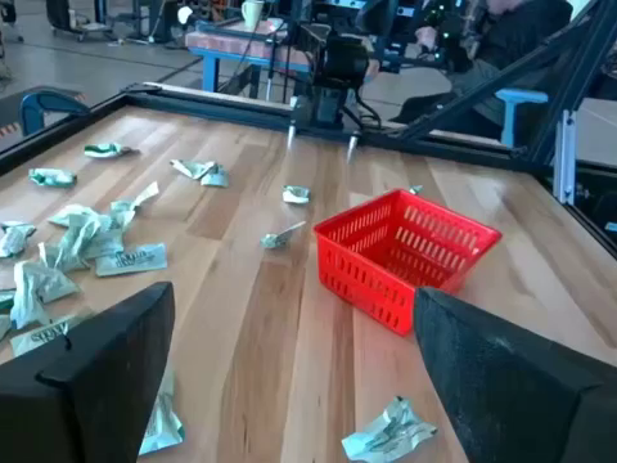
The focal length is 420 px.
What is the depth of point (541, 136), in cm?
64.4
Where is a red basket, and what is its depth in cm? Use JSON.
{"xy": [397, 245], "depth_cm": 45.2}
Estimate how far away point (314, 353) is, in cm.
31.3
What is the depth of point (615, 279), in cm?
44.9
